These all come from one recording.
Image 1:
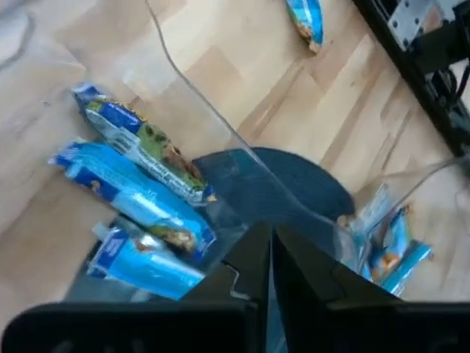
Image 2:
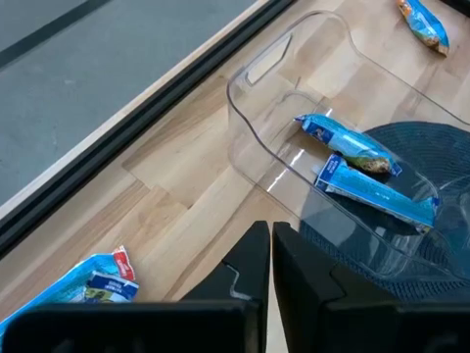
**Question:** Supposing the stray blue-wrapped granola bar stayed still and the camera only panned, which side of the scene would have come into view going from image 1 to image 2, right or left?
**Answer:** Left

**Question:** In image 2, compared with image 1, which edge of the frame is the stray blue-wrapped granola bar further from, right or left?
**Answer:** Left

